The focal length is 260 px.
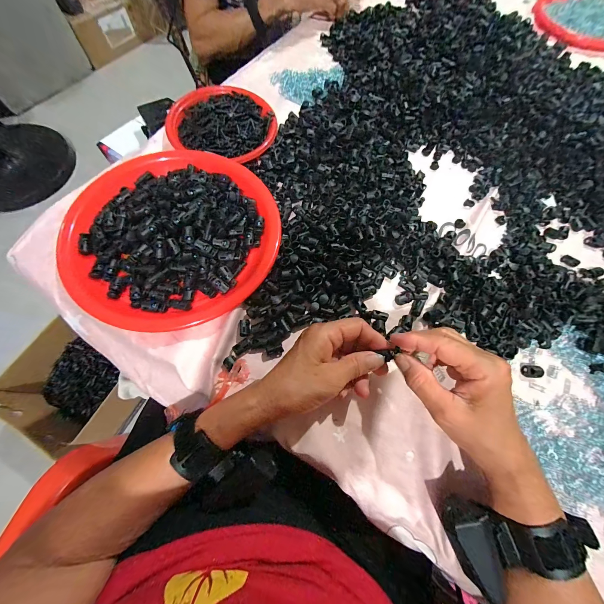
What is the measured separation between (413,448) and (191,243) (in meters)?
0.333

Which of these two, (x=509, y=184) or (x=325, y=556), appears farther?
(x=509, y=184)

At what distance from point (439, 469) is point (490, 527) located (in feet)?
0.174

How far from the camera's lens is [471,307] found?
32.0 cm

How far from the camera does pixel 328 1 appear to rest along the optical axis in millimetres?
503

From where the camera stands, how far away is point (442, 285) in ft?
1.087

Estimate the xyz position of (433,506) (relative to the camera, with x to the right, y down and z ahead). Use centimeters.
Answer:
(12.6, 19.7, 24.8)

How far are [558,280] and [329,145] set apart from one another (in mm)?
359

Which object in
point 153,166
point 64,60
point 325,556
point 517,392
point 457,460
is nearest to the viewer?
point 325,556

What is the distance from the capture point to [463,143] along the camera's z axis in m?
0.426

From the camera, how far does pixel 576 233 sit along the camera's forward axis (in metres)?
0.383

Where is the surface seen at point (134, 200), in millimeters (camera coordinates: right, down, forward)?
(-210, -128, 325)

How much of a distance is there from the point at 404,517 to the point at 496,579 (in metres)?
0.073

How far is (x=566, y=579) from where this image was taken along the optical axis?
192 mm

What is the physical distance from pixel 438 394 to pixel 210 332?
24.3 centimetres

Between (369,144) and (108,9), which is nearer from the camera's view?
(369,144)

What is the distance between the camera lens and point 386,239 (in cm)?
34.2

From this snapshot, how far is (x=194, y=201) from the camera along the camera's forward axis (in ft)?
1.034

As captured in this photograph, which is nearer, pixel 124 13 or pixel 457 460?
pixel 457 460

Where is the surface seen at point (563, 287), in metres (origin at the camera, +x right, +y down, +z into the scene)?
(0.344, -0.019, 0.340)

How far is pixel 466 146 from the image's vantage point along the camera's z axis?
16.74 inches

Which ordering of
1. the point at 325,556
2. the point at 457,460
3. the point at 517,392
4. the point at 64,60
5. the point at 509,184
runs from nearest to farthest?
1. the point at 325,556
2. the point at 457,460
3. the point at 517,392
4. the point at 509,184
5. the point at 64,60

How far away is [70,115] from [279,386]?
4.233 ft
